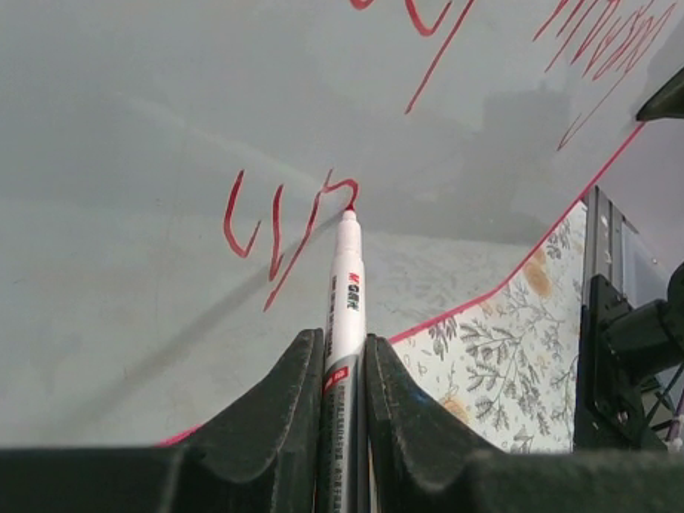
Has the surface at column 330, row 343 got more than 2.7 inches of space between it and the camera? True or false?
True
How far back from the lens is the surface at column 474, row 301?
17 inches
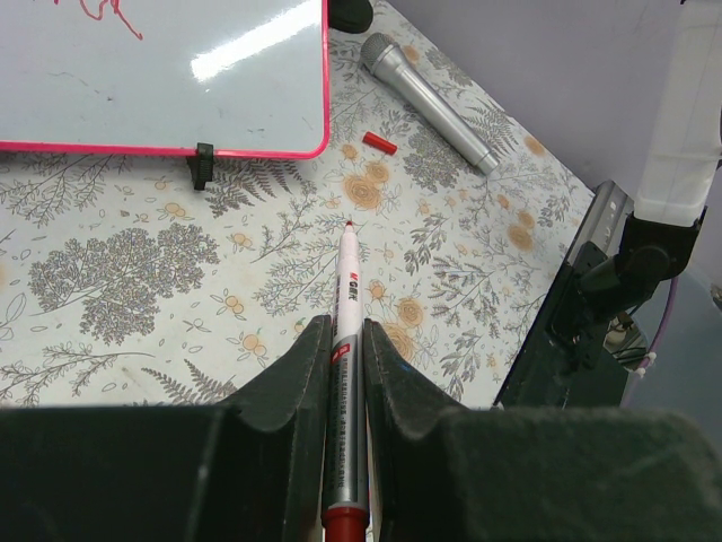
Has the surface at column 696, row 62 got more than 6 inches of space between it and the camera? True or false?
True
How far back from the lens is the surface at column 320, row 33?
16 inches
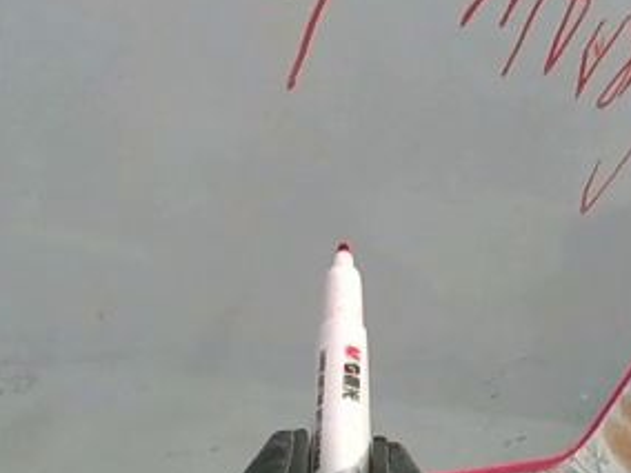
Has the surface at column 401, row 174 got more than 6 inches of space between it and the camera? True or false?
True
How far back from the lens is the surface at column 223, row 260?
10 inches
